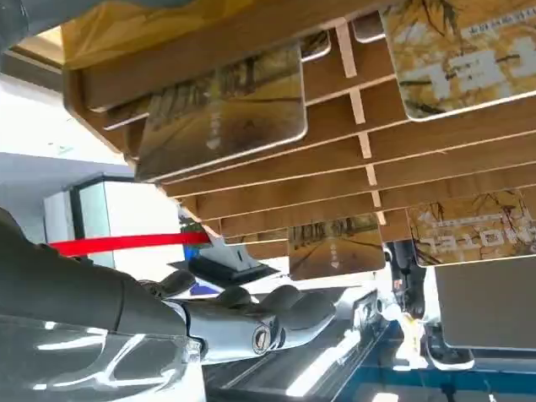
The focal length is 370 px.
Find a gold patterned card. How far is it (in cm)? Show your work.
Pixel: (473, 229)
Edges: (469, 197), (480, 261)
Apparent span = √((480 − 469)² + (261 − 197)²) = 65 px
Actual span ≈ 3.3 cm
Depth = focal length × actual span / apparent span = 370 × 3.3 / 65 = 18.8 cm
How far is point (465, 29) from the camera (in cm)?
9.0
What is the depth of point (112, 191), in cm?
358.0
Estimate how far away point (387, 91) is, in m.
0.143
